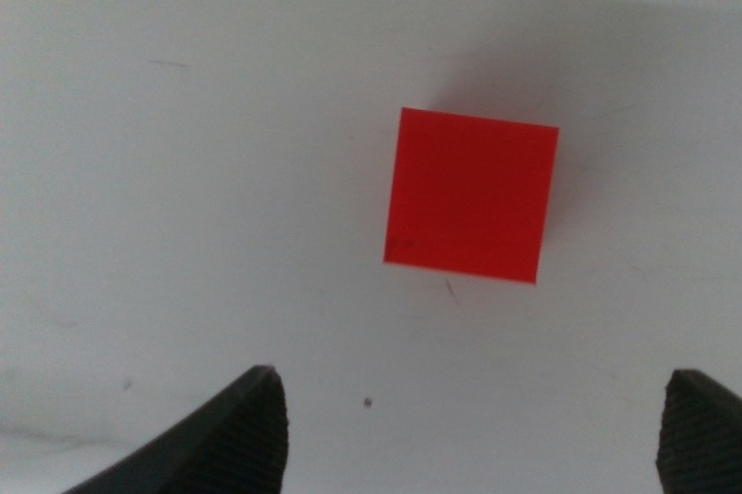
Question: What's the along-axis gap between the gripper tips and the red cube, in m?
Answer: 0.087m

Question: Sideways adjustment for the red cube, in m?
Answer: 0.005m right

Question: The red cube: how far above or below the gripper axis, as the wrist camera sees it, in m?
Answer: 0.031m up

